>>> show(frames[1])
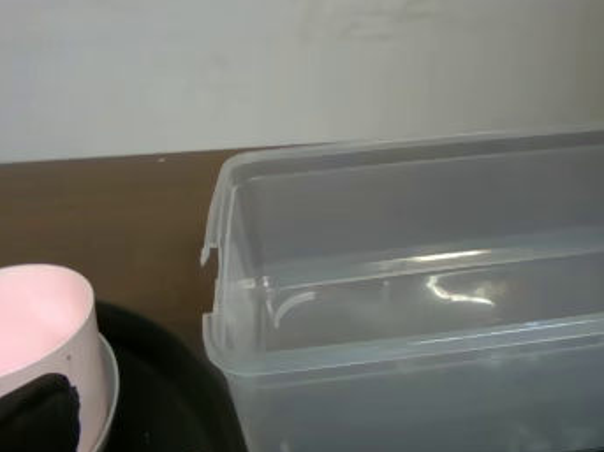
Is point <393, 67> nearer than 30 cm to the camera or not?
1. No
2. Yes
1.

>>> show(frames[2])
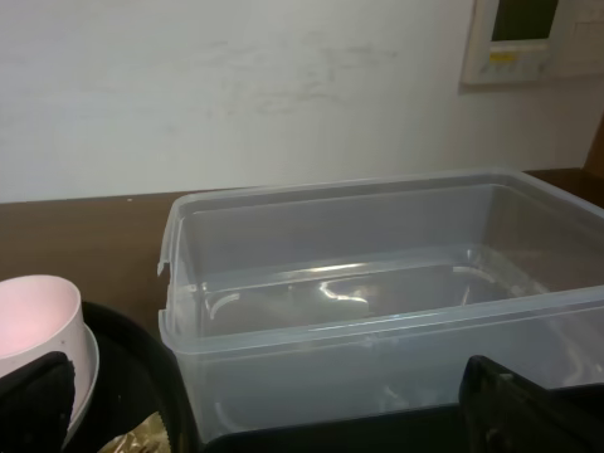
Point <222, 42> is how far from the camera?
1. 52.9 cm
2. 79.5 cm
1.

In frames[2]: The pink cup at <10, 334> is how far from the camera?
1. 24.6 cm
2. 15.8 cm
1.

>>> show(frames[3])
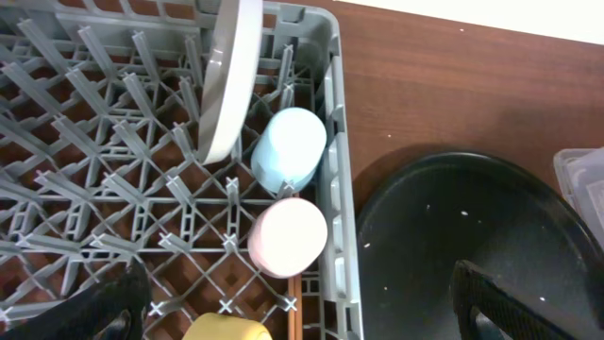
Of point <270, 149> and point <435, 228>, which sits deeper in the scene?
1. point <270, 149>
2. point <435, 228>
2.

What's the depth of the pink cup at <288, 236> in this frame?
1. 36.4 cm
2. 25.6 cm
2.

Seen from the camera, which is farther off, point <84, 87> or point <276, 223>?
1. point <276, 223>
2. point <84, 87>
2.

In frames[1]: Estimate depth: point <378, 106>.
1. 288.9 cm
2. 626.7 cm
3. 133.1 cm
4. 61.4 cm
4.

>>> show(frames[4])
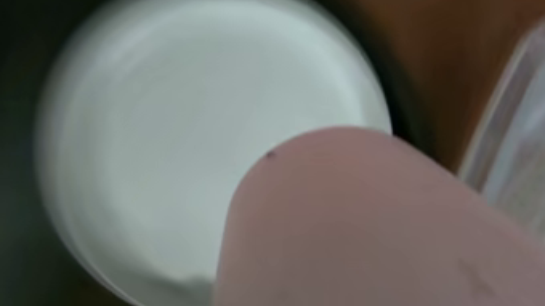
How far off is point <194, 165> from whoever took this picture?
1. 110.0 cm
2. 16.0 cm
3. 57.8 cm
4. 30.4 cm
4.

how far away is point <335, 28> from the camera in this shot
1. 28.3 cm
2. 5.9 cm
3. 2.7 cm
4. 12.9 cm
1.

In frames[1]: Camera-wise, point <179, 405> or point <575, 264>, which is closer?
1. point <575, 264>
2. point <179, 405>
2.

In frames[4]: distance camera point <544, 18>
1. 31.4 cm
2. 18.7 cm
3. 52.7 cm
1.

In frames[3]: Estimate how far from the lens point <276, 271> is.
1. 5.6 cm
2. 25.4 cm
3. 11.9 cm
2.

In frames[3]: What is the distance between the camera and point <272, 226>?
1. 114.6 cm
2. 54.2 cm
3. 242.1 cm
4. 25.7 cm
4.

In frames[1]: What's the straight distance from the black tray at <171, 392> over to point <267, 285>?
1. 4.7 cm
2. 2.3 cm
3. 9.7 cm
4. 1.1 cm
3.

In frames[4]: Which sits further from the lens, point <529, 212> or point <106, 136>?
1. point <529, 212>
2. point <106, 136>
2.

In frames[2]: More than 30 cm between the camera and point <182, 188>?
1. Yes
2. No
1.

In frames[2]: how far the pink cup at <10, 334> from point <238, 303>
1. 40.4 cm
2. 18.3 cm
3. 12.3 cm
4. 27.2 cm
2.

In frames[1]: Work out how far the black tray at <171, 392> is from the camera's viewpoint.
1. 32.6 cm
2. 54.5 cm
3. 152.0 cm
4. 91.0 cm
1.

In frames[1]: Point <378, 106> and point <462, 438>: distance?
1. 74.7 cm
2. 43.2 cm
2.

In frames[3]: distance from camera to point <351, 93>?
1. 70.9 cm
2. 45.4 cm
2.

